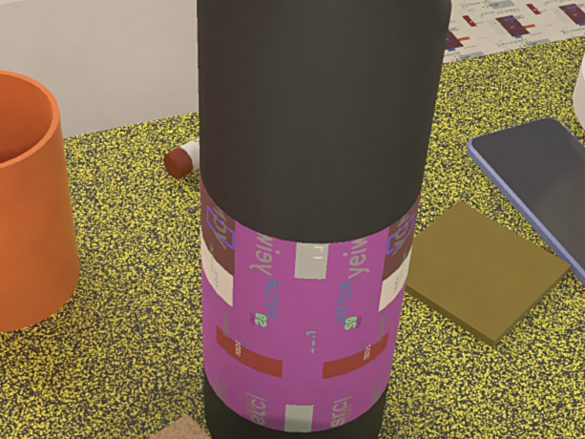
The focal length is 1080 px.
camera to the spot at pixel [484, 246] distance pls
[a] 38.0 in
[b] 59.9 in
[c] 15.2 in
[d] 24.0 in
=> d
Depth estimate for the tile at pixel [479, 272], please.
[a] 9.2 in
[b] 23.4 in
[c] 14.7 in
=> b
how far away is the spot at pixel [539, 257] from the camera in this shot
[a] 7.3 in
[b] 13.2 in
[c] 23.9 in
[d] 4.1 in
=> c
